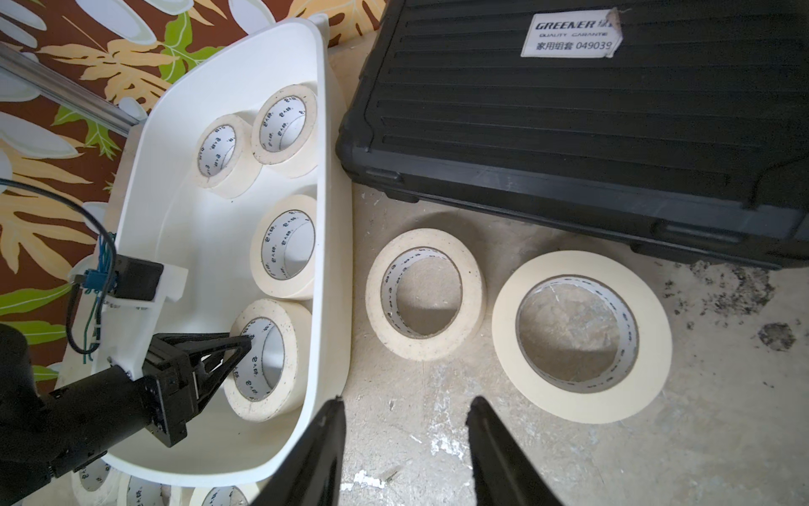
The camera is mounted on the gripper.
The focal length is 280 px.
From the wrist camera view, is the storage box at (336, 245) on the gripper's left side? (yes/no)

Yes

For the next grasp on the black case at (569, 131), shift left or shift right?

right

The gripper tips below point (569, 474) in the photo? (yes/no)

No

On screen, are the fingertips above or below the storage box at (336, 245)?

Below

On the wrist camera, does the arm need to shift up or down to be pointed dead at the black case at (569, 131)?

up

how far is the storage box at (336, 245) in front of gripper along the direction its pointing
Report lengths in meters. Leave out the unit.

0.182

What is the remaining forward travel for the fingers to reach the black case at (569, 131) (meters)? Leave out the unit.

0.161

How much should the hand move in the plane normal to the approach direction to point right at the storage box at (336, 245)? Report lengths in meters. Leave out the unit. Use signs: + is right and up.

(-0.065, -0.028)

